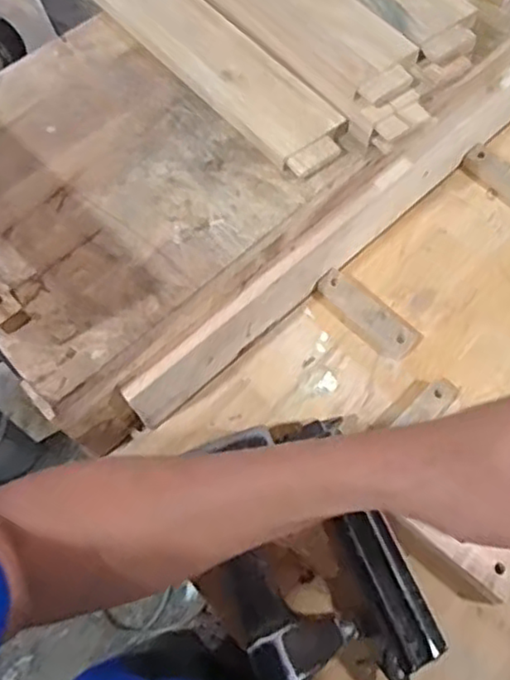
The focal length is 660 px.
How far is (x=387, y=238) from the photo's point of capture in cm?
70.7

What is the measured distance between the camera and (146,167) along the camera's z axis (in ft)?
1.902

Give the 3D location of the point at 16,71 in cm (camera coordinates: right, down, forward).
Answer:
(-22.6, -25.5, 62.0)

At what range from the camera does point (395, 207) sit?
2.251ft

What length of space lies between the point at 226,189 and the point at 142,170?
77mm

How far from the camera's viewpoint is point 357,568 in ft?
1.918

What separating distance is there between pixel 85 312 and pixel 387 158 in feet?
1.041

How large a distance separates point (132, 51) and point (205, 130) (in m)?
0.126

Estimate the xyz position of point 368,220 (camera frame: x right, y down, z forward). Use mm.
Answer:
(116, -122, 653)

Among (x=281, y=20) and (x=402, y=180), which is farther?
(x=402, y=180)

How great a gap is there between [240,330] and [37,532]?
0.292 m

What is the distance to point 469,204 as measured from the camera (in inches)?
28.36

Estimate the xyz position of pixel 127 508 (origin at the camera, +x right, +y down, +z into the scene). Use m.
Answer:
(-0.068, 0.089, 0.371)

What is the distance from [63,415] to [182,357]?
4.14 inches

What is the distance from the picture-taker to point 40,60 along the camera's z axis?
62.0 centimetres

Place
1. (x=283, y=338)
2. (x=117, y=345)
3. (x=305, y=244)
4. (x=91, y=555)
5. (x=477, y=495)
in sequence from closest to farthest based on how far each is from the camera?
(x=477, y=495), (x=91, y=555), (x=117, y=345), (x=305, y=244), (x=283, y=338)

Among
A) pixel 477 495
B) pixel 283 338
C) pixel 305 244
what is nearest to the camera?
pixel 477 495

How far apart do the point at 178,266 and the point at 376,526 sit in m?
0.279

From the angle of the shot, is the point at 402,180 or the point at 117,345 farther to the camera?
the point at 402,180

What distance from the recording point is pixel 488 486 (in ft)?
1.035

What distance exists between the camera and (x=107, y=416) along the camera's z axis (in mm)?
597

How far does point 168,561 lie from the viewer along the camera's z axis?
37.9 centimetres

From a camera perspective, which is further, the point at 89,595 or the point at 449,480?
the point at 89,595
